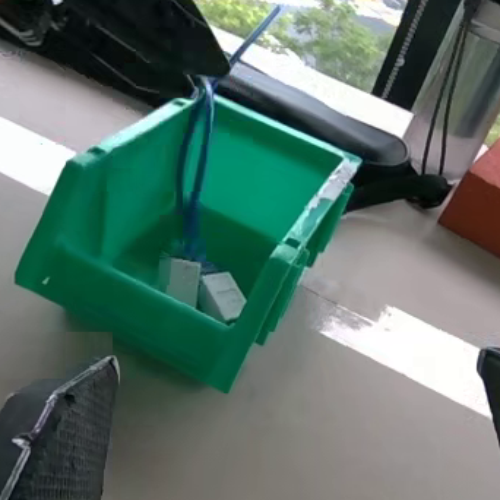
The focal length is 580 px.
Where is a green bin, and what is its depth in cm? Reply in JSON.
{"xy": [104, 183], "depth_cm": 28.6}
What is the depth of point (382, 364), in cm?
34.8
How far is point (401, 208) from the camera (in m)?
0.520
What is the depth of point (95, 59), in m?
0.552
